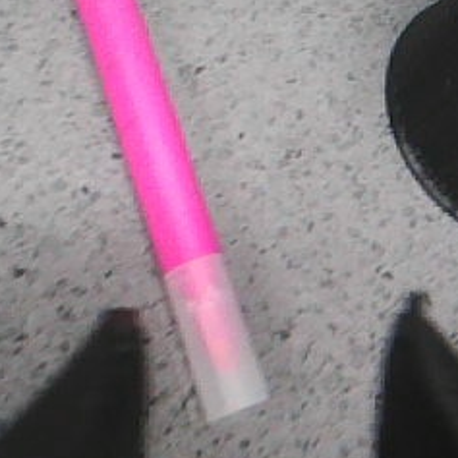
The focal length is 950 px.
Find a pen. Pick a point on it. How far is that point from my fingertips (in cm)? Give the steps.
Where the fingertips would meet: at (268, 379), depth ≈ 11.6 cm
Pen: at (147, 155), depth ≈ 23.1 cm
Ahead = object depth − fingertip depth = 23.1 − 11.6 = 11.5 cm
Right of the fingertips ≈ -3.0 cm
Down from the fingertips ≈ -2.2 cm
Total distance = √(ahead² + right² + down²) = √(11.5² + (-3.0)² + (-2.2)²) = 12.1 cm
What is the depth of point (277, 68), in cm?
26.8
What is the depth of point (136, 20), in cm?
24.3
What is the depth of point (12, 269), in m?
0.222
